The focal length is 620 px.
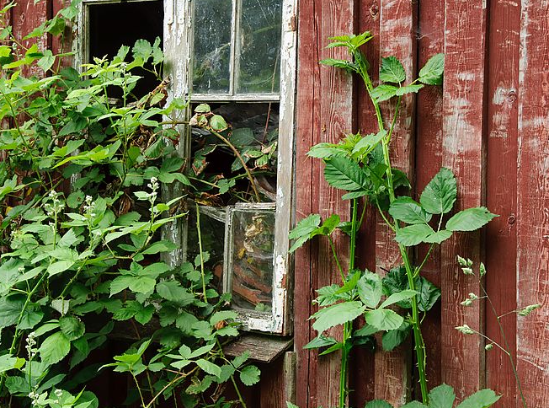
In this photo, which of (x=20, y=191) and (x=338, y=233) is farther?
(x=20, y=191)

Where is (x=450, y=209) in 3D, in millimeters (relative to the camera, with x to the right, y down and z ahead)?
(643, 20, 2261)

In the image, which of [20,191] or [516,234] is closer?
[516,234]

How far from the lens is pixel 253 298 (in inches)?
109

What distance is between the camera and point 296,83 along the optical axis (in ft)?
8.68

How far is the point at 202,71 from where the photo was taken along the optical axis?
287 centimetres

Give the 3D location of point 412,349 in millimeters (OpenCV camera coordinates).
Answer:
(543, 572, 2450)

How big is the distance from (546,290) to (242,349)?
4.11 feet

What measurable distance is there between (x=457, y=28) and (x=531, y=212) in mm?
729

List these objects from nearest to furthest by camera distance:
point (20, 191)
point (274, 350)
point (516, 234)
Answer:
point (516, 234), point (274, 350), point (20, 191)

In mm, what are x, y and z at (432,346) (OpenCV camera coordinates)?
(615, 555, 2420)

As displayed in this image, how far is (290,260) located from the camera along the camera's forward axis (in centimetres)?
266

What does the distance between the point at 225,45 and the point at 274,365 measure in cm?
144

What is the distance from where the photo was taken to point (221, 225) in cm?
287

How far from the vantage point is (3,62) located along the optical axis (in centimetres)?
306

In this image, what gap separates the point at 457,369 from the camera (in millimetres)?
2348

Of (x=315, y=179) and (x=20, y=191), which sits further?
(x=20, y=191)

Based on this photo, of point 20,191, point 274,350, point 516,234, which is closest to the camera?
point 516,234

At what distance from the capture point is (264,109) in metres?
2.77

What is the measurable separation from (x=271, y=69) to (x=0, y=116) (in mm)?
1208

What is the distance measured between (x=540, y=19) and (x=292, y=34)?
981 millimetres

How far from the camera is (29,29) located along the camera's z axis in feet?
10.4

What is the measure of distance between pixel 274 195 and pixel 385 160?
60cm
